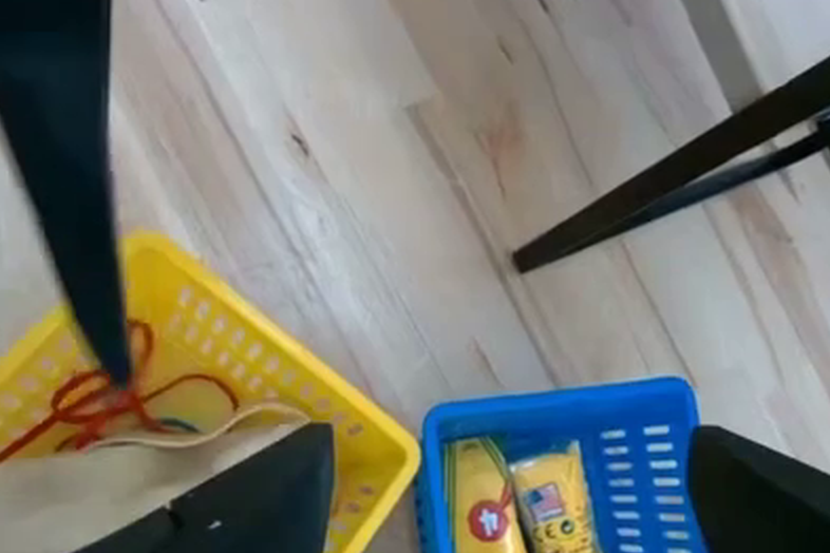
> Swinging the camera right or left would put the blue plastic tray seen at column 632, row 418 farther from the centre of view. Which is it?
left
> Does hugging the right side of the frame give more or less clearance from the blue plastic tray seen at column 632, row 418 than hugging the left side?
less
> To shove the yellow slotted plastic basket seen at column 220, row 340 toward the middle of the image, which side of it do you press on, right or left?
left
